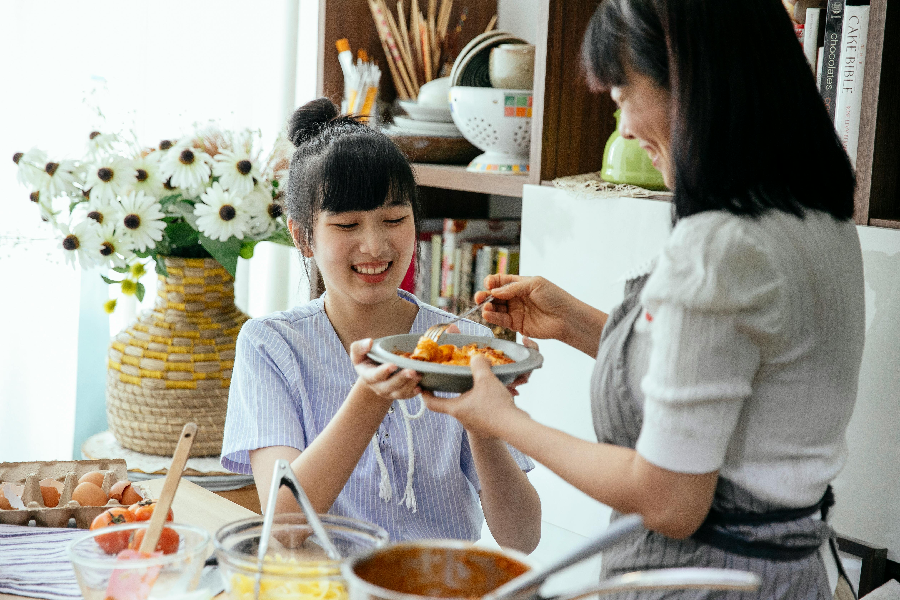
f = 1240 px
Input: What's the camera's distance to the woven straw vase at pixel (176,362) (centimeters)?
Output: 212.8 cm
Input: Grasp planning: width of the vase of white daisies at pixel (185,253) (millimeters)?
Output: 523 mm
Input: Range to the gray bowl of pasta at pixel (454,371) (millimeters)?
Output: 1400 mm
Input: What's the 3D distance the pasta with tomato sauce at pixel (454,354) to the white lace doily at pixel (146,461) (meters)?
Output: 0.815 m
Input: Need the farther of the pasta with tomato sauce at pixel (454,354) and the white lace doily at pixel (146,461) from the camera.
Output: The white lace doily
